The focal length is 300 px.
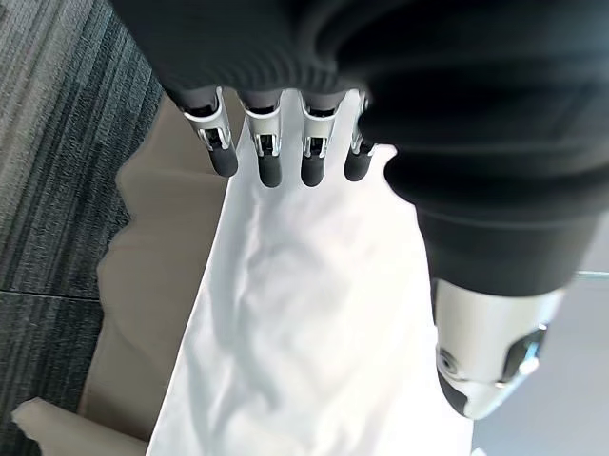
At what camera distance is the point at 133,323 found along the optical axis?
1.010 feet

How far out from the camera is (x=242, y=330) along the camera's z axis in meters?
0.23

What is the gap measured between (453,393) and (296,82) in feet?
0.31

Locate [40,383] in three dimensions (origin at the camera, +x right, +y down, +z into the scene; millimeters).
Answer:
(-472, 242, 517)

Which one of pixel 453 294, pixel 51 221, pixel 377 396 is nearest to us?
pixel 453 294

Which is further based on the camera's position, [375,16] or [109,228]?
[109,228]

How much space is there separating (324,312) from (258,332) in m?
0.05

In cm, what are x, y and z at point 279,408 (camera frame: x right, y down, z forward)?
(-2.2, 11.5, 21.0)

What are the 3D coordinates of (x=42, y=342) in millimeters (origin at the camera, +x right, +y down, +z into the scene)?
(-470, 171, 520)

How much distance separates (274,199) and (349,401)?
167mm

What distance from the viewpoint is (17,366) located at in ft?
1.62

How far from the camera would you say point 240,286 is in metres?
0.23

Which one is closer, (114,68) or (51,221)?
(51,221)

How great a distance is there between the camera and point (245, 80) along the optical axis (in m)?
0.07

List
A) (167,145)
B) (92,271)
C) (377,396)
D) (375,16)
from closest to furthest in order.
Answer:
(375,16)
(377,396)
(167,145)
(92,271)

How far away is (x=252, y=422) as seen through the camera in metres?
0.20

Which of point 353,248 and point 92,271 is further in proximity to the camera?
point 92,271

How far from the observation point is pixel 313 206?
0.808 ft

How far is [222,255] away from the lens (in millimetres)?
243

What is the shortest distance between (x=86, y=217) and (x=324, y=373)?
1.924 feet

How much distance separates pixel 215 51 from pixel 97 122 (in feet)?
2.29

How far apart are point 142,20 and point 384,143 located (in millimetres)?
53

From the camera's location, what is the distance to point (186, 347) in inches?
8.37
